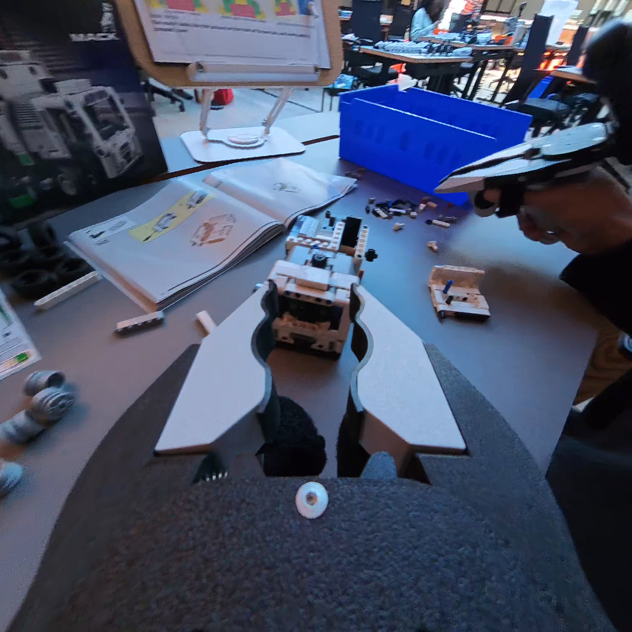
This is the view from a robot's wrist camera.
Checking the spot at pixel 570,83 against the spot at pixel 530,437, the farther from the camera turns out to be the spot at pixel 570,83.
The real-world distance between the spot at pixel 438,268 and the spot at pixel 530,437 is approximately 17.6 cm.
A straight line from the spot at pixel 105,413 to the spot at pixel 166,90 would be 455.9 cm long.
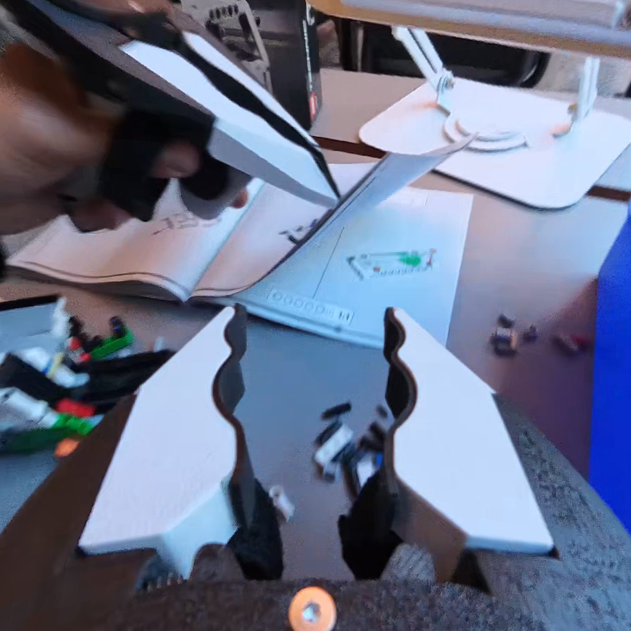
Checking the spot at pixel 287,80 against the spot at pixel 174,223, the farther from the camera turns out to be the spot at pixel 287,80.
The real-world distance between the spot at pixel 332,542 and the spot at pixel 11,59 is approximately 26.1 cm.
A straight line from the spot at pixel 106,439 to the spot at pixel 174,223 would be 28.6 cm long.
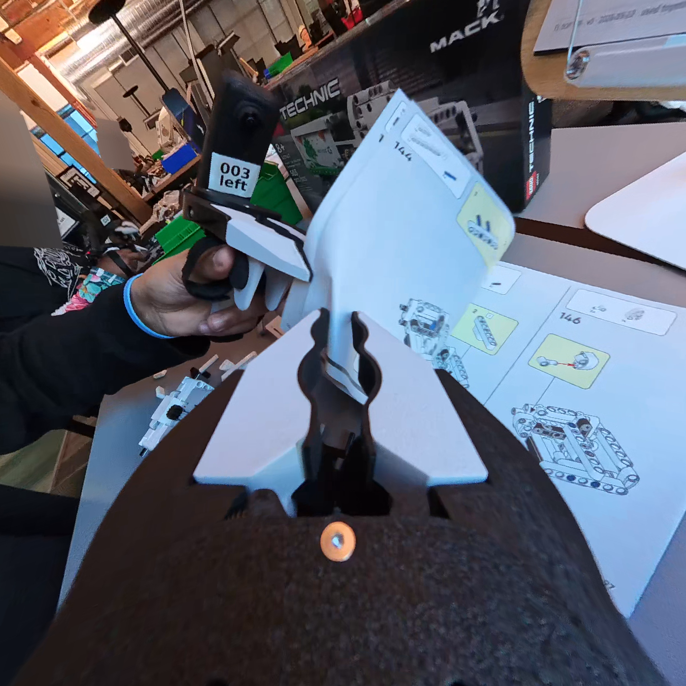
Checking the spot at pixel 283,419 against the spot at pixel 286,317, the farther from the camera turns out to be the spot at pixel 286,317.
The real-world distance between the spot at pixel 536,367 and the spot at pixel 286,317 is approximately 17.4 cm.
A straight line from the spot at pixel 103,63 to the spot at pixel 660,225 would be 783.8 cm long.
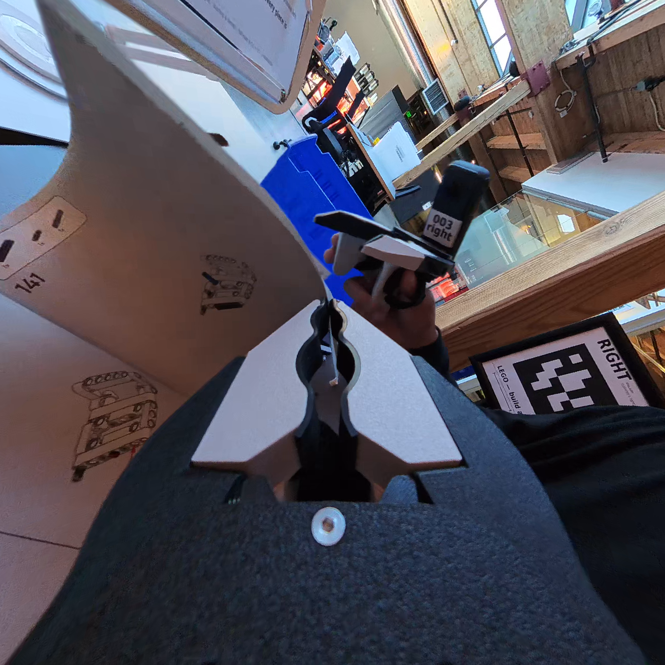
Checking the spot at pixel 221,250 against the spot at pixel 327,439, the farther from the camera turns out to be the spot at pixel 327,439.
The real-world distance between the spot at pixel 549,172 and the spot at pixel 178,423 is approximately 607.6 cm.
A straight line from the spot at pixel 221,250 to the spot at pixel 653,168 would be 474.5 cm long.
